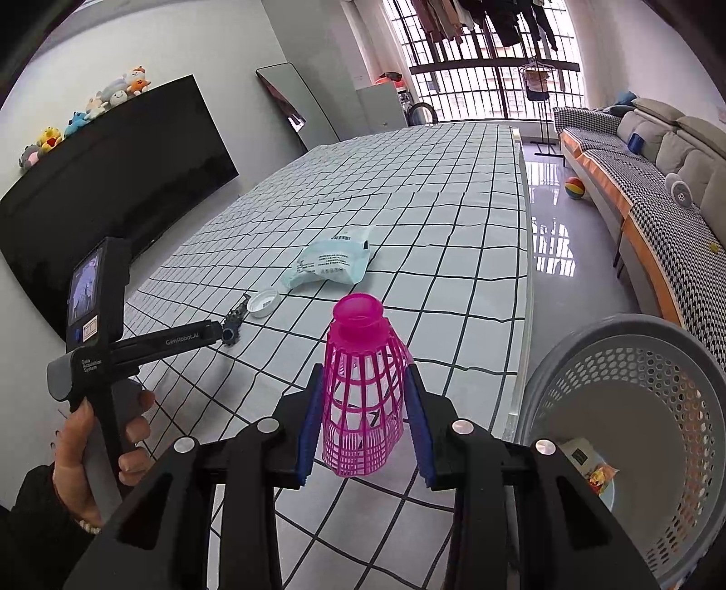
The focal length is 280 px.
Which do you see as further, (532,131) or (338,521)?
(532,131)

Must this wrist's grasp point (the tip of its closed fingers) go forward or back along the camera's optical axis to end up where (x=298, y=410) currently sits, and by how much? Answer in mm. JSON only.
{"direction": "back", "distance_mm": 44}

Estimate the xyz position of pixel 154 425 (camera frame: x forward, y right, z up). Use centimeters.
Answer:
(22.3, -23.1, -12.7)

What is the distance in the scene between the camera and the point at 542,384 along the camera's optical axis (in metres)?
0.176

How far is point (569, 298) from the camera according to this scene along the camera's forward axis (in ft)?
3.338

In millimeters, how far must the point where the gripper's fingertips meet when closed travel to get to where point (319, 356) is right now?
106

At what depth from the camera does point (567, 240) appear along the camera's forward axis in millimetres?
1278

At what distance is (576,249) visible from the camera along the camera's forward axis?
3.949 ft

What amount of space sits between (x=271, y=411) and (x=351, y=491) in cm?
9.3

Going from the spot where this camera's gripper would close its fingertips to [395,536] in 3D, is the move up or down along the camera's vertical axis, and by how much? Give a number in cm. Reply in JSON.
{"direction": "down", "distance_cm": 8.7}

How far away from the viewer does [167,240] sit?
1.238 metres

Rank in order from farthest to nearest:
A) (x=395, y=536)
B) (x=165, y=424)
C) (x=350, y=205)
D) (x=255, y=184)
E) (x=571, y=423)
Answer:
1. (x=255, y=184)
2. (x=350, y=205)
3. (x=571, y=423)
4. (x=165, y=424)
5. (x=395, y=536)

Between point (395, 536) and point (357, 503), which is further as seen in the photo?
point (357, 503)

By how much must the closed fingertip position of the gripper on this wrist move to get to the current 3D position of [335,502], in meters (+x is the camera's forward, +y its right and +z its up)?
(0.011, -0.018, -0.080)

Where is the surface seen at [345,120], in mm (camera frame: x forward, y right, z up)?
(1984, -159, 1618)

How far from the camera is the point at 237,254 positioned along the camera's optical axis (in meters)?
0.447

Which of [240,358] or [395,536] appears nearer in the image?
[395,536]

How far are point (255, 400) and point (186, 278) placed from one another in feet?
1.273

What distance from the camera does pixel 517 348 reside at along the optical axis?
0.170m

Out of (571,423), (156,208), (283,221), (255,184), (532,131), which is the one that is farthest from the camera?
(532,131)

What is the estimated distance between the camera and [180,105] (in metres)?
1.020

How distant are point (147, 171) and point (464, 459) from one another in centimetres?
166.6

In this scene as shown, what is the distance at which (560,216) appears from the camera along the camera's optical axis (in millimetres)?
1451

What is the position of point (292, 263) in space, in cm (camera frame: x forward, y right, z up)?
(35.5, -9.4, 6.0)

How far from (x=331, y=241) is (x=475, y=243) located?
15.0 cm

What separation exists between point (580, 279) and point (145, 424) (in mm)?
1549

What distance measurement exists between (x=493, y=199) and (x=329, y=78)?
229.3cm
